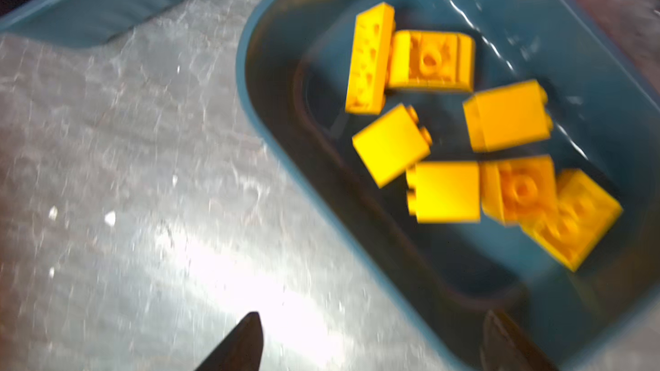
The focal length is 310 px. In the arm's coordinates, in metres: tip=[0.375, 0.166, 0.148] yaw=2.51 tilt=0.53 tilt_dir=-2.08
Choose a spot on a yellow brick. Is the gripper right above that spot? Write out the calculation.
Yellow brick: at (444, 183)
Spot straight below the gripper: (374, 267)
Offset right in the image ≈ 0.043 m
Offset up in the image ≈ 0.040 m
Image right, in the arm's axes = (cos(yaw), sin(yaw)) = (cos(2.51), sin(2.51)) = (-0.807, 0.590)
Image up, in the arm's axes = (-sin(yaw), cos(yaw)) = (-0.590, -0.807)
Move = offset right × image right + offset up × image up = 0.043 × (-0.807, 0.590) + 0.040 × (-0.590, -0.807) = (-0.058, -0.007) m
Goal = tip + move = (0.375, 0.166) + (-0.058, -0.007) = (0.317, 0.159) m
Distance to move = √((-0.058)² + (-0.007)²) = 0.058 m
Lined up (within 0.02 m)? 0.058 ≥ 0.02, so no
